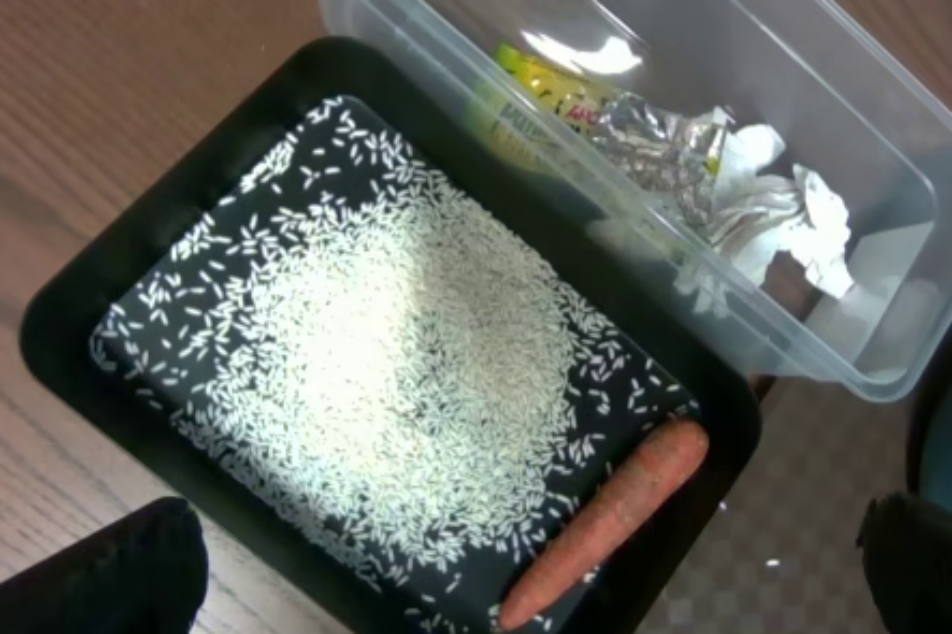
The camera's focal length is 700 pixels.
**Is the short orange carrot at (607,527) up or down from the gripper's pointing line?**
You'd move down.

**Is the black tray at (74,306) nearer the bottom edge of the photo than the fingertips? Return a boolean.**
False.

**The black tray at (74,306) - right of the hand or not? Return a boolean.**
false

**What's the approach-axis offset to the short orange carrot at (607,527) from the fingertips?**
Approx. 6.5 inches.

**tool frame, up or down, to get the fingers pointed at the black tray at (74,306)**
Shift down.

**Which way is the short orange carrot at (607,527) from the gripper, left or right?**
Hmm, right.

